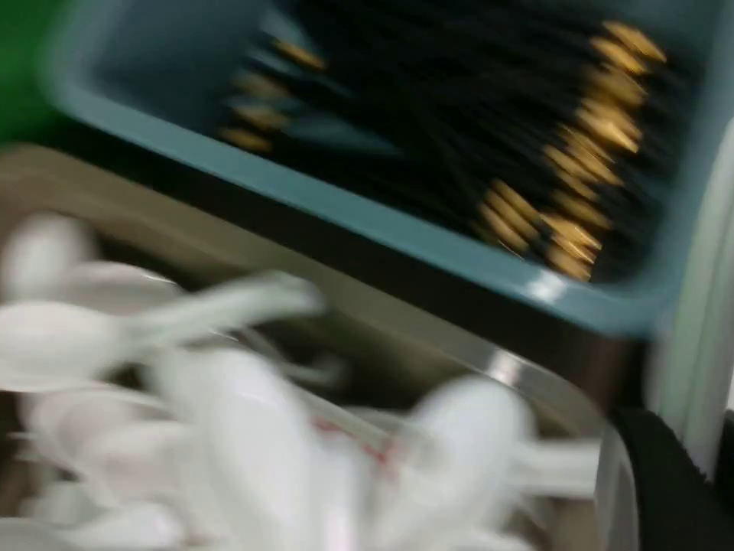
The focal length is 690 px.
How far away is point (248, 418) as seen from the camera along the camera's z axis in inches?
8.78

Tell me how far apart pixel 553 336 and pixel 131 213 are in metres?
0.195

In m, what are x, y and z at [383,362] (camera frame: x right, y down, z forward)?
(0.006, 0.034, 0.269)

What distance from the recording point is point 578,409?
0.730 ft

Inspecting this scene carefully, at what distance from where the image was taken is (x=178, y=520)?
0.746ft

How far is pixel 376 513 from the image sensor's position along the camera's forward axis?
214 mm

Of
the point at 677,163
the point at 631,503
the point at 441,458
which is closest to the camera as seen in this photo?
the point at 631,503

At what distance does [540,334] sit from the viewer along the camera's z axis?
32.5 cm

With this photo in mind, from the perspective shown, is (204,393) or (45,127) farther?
(45,127)

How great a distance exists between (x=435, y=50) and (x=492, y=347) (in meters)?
0.207

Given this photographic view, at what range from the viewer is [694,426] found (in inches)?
4.15

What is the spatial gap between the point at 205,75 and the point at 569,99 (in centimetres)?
19.6

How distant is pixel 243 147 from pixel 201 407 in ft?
0.641

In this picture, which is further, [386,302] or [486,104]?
[486,104]

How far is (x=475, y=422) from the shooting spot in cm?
21.7

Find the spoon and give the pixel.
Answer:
(731,268)

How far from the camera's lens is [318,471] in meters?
0.216

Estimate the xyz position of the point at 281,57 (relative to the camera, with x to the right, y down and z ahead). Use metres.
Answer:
(-0.049, -0.126, 0.406)
